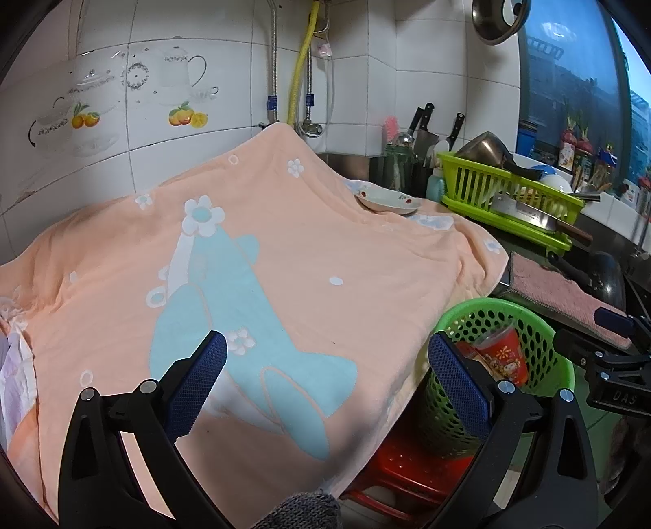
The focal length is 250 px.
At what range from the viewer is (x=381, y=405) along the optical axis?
0.22 metres

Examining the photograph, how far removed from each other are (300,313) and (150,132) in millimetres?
471

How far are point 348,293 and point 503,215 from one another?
18.07 inches

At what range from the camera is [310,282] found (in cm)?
36.9

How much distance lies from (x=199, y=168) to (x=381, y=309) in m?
0.48

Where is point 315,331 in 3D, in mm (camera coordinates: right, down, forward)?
(-14, 80, 288)

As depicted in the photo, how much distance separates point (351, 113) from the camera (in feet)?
2.35

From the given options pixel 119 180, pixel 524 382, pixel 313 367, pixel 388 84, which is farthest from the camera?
pixel 388 84

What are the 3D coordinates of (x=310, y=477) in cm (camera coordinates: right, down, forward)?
(-1.4, 17.2, 14.7)

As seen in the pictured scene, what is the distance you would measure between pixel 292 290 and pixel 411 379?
214 millimetres

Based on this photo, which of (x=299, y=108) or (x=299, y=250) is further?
(x=299, y=108)

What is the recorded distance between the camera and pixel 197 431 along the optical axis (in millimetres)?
167

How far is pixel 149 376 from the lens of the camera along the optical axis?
20.6 centimetres

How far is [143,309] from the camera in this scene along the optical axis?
297 millimetres

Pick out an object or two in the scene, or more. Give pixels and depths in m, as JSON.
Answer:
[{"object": "orange towel", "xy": [285, 265], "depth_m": 0.409}]

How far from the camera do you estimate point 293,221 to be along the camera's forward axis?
0.54 metres

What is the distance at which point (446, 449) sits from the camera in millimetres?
330

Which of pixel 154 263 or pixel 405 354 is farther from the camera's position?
pixel 154 263
